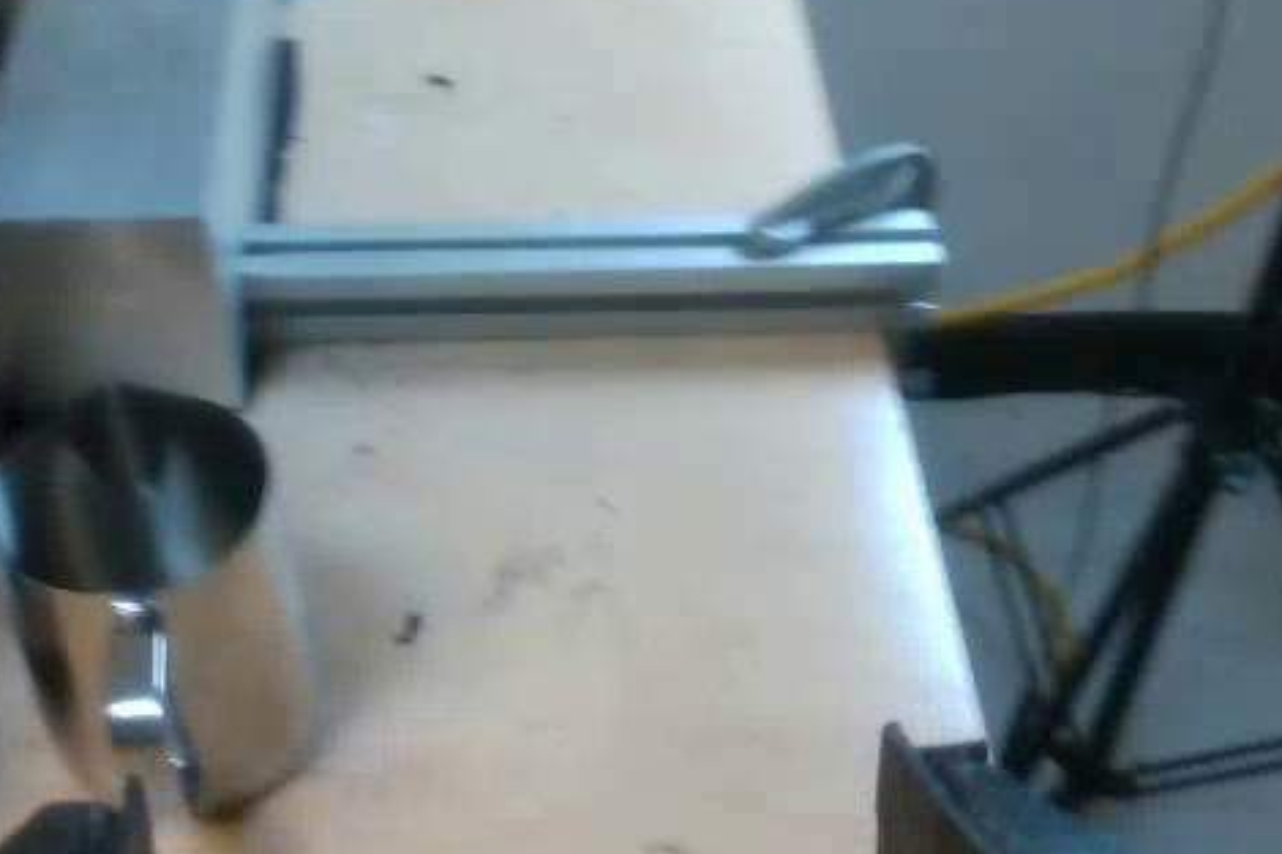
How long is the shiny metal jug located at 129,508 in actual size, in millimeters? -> About 116 millimeters
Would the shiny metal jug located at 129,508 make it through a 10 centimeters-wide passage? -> Yes
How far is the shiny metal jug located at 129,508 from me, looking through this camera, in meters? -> About 0.451 meters
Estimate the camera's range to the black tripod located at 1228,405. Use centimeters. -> About 104.0 centimeters
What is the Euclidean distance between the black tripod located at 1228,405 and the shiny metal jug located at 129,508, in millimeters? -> About 814 millimeters
